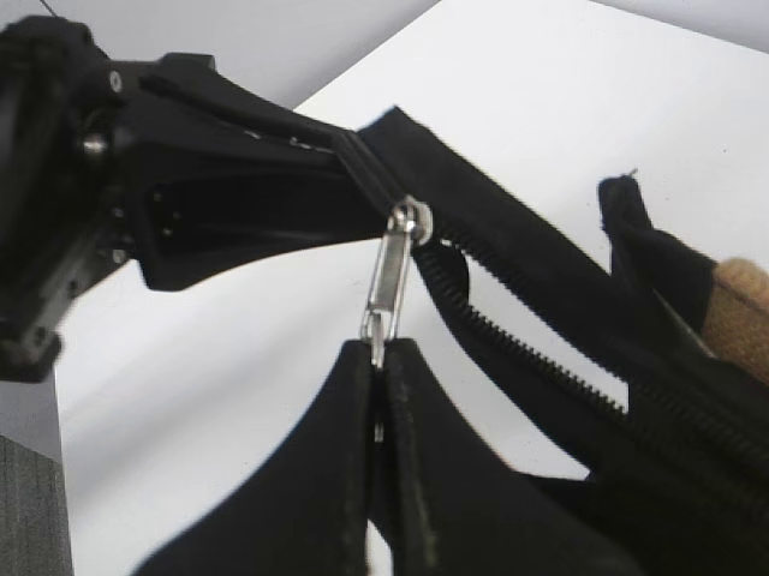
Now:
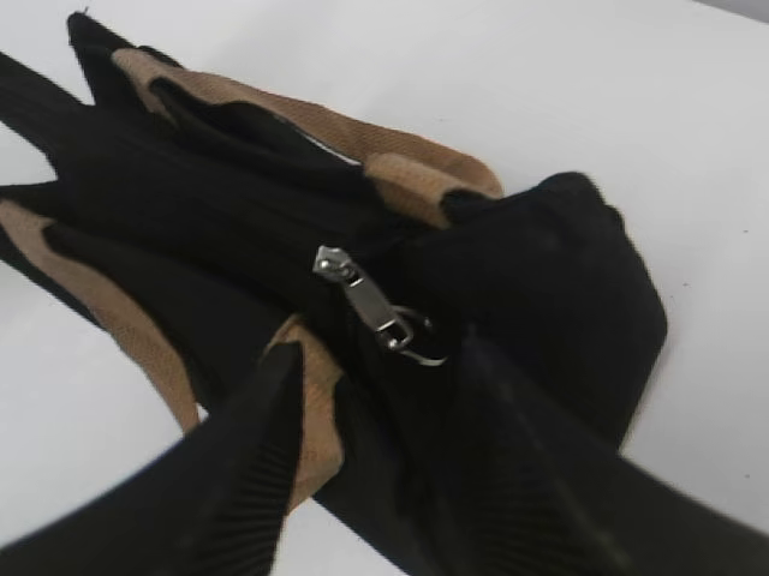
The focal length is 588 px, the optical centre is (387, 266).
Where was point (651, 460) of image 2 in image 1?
out of view
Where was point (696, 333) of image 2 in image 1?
out of view
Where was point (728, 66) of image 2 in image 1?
out of view
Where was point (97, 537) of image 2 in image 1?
on the gripper
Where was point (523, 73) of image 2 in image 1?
out of view
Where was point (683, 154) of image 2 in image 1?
out of view
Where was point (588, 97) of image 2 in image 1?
out of view
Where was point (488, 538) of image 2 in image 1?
on the gripper
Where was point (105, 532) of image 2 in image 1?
on the gripper
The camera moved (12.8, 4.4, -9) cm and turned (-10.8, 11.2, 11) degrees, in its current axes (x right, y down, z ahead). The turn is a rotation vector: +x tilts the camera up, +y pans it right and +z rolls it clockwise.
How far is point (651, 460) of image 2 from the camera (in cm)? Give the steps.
In image 1: out of view, so can't triangulate
Depth by eye ≈ 26.6 cm
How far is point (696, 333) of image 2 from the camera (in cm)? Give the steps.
In image 1: out of view, so can't triangulate
Depth by eye ≈ 27.6 cm
